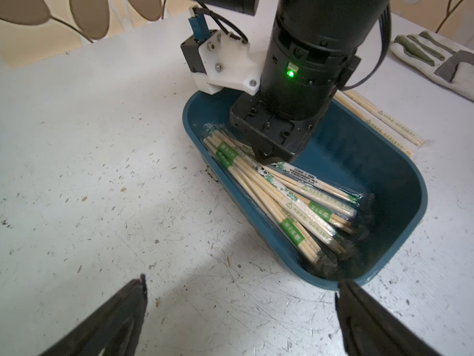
Input: I'd like the distance from the camera to the dark teal storage box located at column 390, row 185.
1) 0.049 m
2) 0.222 m
3) 0.473 m
4) 0.104 m
Output: 2
Input: Could you tell me how far to the left or right the dark teal storage box located at column 390, row 185 is from the fingers?
1) left 0.165 m
2) right 0.165 m
Output: 2
